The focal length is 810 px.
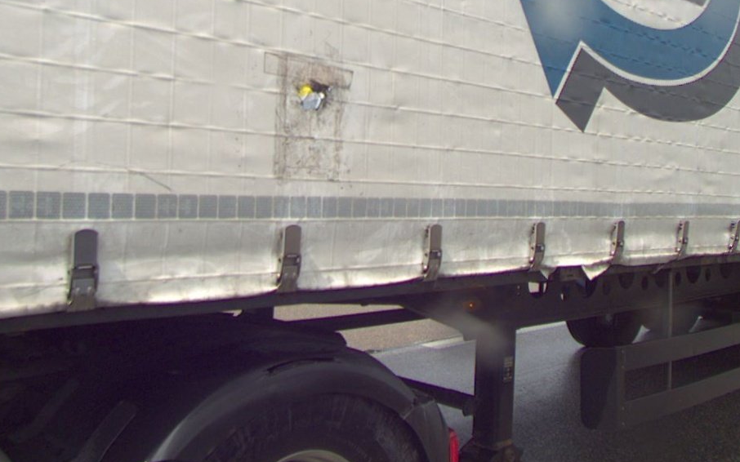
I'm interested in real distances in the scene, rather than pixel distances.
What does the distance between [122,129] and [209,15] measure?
293 mm

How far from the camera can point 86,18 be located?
4.90 feet

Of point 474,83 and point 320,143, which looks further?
point 474,83

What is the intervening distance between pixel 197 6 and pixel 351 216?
0.77 meters

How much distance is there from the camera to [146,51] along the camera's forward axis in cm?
151

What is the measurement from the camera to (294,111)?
182cm

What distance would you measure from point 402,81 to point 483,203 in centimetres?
54

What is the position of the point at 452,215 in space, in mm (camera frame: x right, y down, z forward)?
(228, -45, 2317)

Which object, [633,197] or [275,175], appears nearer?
[275,175]

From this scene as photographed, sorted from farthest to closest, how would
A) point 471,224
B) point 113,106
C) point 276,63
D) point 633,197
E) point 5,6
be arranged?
point 633,197, point 471,224, point 276,63, point 113,106, point 5,6

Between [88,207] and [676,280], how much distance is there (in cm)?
340

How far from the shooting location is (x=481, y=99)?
8.48 feet

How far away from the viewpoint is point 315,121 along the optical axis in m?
1.89

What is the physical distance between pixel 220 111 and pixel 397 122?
0.66m

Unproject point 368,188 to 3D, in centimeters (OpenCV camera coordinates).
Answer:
(-1, -11, 221)

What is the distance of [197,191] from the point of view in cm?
189

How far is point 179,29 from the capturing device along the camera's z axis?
5.18ft

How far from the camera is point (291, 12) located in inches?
72.3

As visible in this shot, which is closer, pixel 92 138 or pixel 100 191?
pixel 100 191

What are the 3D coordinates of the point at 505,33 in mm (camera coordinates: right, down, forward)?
(429, -615, 2617)

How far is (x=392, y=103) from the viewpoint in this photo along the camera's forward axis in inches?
85.6

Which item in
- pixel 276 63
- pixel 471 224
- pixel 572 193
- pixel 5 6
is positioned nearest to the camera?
pixel 5 6

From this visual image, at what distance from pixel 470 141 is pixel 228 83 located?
1.08 meters
